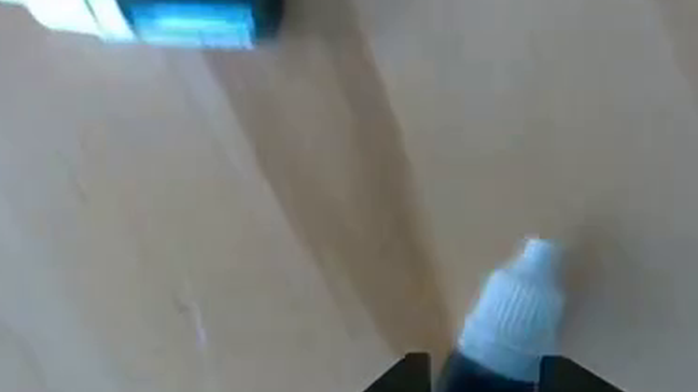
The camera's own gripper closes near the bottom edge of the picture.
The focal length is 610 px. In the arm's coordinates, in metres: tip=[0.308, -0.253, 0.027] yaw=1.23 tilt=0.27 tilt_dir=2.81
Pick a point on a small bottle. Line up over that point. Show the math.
Small bottle: at (497, 355)
Spot straight below the gripper: (491, 376)
Gap right in the image ≈ 0.001 m
Gap up in the image ≈ 0.004 m
Image right, in the arm's axes = (cos(yaw), sin(yaw)) = (cos(1.23), sin(1.23)) = (0.334, 0.942)
Image up, in the arm's axes = (-sin(yaw), cos(yaw)) = (-0.942, 0.334)
Move = gap right × image right + gap up × image up = 0.001 × (0.334, 0.942) + 0.004 × (-0.942, 0.334) = (-0.003, 0.002) m
New position = tip + move = (0.308, -0.253) + (-0.003, 0.002) = (0.305, -0.251) m
Length of the move = √((-0.003)² + 0.002²) = 0.004 m
Already lined up (within 0.02 m)? 0.004 < 0.02, so yes
